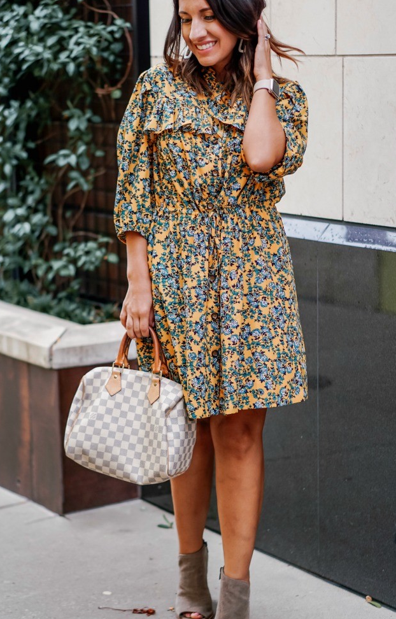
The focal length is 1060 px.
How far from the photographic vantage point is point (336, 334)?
3.63 m

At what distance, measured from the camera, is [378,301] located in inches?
135

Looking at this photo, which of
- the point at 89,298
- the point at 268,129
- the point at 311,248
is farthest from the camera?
the point at 89,298

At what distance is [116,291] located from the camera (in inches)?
198

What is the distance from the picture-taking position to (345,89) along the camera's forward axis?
139 inches

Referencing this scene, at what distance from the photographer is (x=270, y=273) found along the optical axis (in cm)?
312

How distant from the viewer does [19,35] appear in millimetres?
4940

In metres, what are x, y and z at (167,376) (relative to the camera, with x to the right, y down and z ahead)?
(-0.09, 0.20, 3.20)

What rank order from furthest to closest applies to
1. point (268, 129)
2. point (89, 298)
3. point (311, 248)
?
point (89, 298), point (311, 248), point (268, 129)

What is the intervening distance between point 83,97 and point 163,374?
2.33 m

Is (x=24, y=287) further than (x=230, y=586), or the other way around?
(x=24, y=287)

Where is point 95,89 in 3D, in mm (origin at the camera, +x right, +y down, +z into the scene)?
(-481, -1028, 4944)

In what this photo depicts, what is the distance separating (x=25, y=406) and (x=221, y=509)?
153 centimetres

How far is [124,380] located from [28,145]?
2.51 m

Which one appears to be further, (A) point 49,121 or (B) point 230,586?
(A) point 49,121

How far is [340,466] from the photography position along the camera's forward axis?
3659mm

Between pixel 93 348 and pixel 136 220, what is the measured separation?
4.35ft

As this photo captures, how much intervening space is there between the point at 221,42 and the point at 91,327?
5.95 ft

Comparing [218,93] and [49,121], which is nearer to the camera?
[218,93]

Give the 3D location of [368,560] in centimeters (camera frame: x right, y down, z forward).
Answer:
(58, 85, 360)

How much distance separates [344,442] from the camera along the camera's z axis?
363 centimetres

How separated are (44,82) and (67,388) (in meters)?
1.72

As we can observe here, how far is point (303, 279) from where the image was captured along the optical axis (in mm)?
3742
